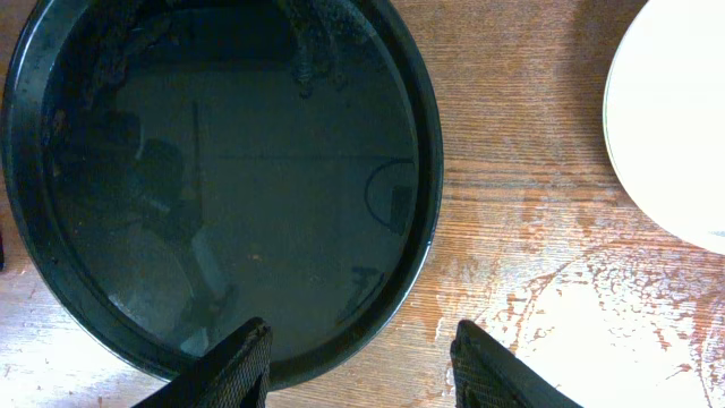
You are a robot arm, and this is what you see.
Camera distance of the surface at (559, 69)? 0.247 metres
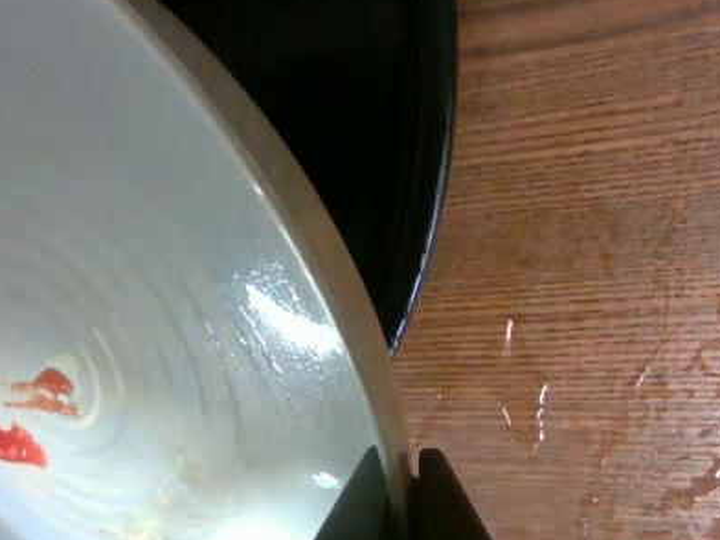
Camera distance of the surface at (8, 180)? 0.121 metres
